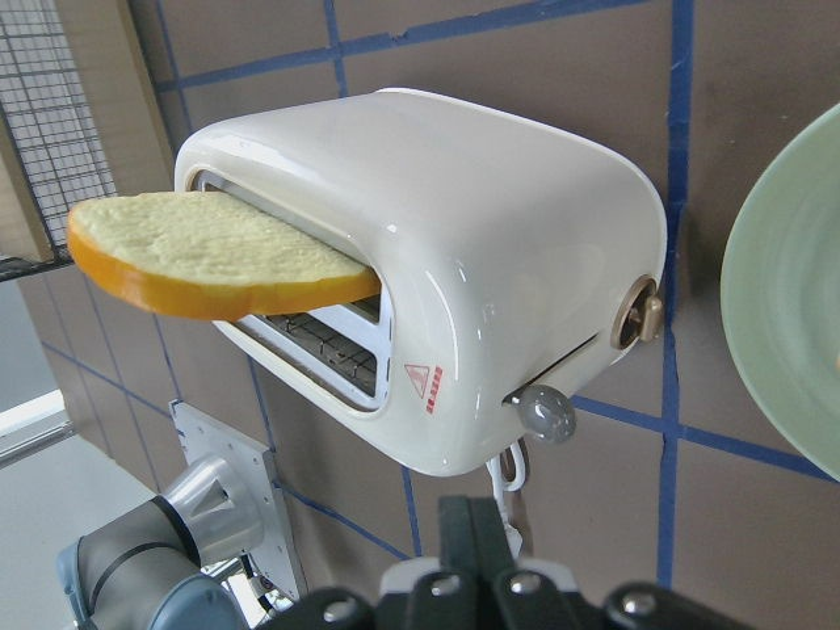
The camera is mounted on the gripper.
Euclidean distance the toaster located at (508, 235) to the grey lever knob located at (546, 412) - 6.8 cm
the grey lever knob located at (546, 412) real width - 2.5 cm
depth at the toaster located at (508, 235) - 23.1 cm
